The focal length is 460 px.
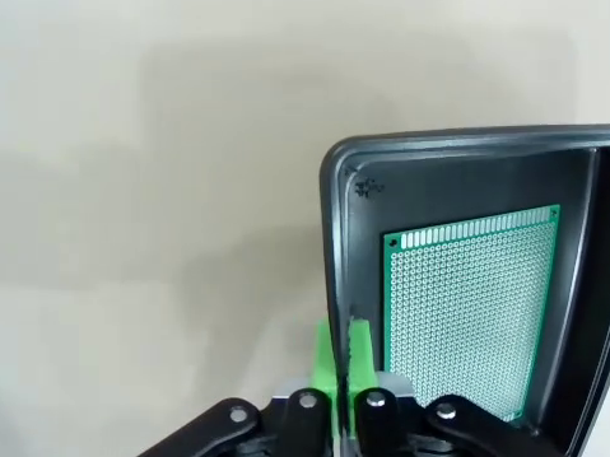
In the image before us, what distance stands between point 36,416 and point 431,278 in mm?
192

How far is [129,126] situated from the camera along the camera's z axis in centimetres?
15.8

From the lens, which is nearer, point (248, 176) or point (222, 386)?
point (248, 176)

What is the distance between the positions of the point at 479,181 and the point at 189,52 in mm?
112

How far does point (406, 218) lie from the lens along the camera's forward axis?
143 millimetres

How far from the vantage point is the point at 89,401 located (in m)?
0.189

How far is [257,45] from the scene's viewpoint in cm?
16.1

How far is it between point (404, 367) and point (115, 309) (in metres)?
0.119

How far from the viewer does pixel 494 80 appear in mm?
191

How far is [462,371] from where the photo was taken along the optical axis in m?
0.174

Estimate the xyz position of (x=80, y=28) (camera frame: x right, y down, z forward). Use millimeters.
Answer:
(-83, -71, 142)

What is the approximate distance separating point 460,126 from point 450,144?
94mm

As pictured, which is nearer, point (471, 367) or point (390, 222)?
point (390, 222)

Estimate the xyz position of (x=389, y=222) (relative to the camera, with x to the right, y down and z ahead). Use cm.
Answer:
(2.6, -0.2, 14.1)

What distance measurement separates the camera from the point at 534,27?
18.8 cm

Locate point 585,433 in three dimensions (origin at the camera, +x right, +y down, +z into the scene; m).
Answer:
(0.133, 0.102, 0.177)

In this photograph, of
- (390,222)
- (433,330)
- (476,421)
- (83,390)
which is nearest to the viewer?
(476,421)

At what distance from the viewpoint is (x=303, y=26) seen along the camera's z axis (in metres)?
0.163

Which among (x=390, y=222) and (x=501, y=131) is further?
(x=390, y=222)

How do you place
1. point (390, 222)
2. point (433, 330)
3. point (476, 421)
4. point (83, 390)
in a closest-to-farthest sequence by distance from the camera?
1. point (476, 421)
2. point (390, 222)
3. point (433, 330)
4. point (83, 390)

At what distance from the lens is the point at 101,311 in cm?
17.7

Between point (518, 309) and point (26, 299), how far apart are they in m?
0.203

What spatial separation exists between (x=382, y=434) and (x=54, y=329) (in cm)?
14.9
